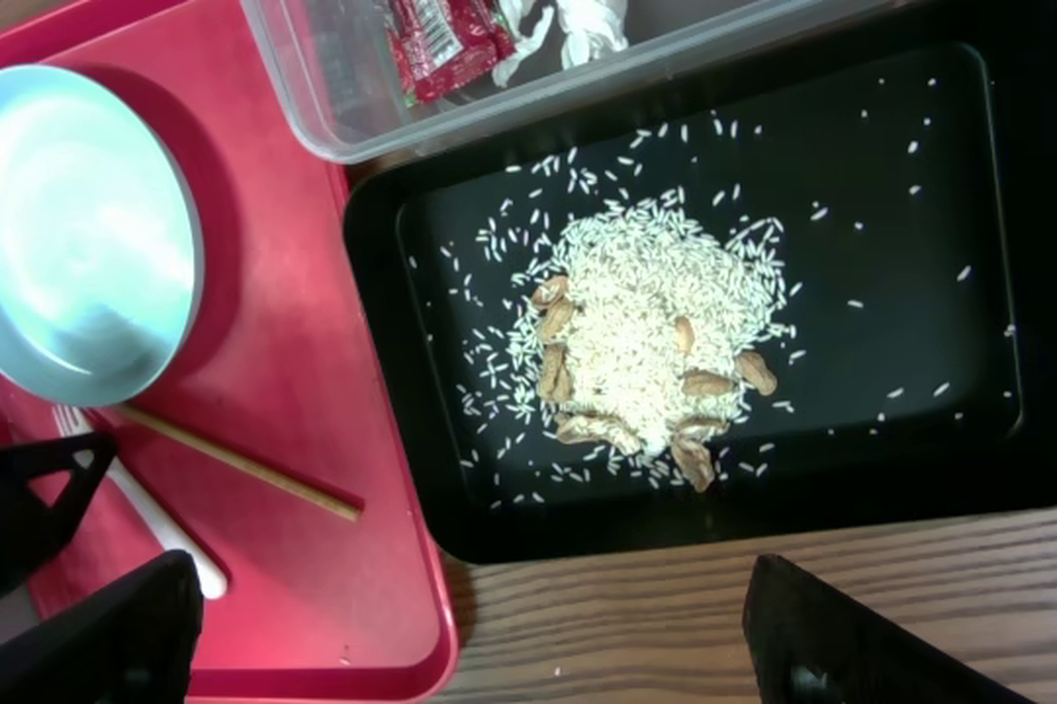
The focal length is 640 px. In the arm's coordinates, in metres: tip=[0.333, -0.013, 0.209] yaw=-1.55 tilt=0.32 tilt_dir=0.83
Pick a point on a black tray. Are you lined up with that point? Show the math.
Black tray: at (975, 65)
Spot straight below the gripper: (579, 332)
Error right in the image ≈ 0.145 m
Error up in the image ≈ 0.111 m
Image right, in the arm's axes = (cos(yaw), sin(yaw)) = (cos(-1.55), sin(-1.55)) = (0.021, -1.000)
Image up, in the arm's axes = (-sin(yaw), cos(yaw)) = (1.000, 0.021)
Move = error right × image right + error up × image up = 0.145 × (0.021, -1.000) + 0.111 × (1.000, 0.021) = (0.114, -0.143) m
New position = tip + move = (0.333, -0.013) + (0.114, -0.143) = (0.447, -0.156) m
Length of the move = √(0.114² + (-0.143)²) = 0.183 m
Lined up (within 0.02 m)? 0.183 ≥ 0.02, so no
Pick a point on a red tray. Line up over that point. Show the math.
Red tray: at (327, 626)
Spot straight below the gripper: (579, 332)
Error right in the image ≈ -0.143 m
Error up in the image ≈ -0.189 m
Image right, in the arm's axes = (cos(yaw), sin(yaw)) = (cos(-1.55), sin(-1.55)) = (0.021, -1.000)
Image up, in the arm's axes = (-sin(yaw), cos(yaw)) = (1.000, 0.021)
Move = error right × image right + error up × image up = -0.143 × (0.021, -1.000) + (-0.189) × (1.000, 0.021) = (-0.192, 0.139) m
New position = tip + move = (0.333, -0.013) + (-0.192, 0.139) = (0.141, 0.126) m
Length of the move = √((-0.192)² + 0.139²) = 0.237 m
Lined up already (within 0.02 m)? 0.237 ≥ 0.02, so no
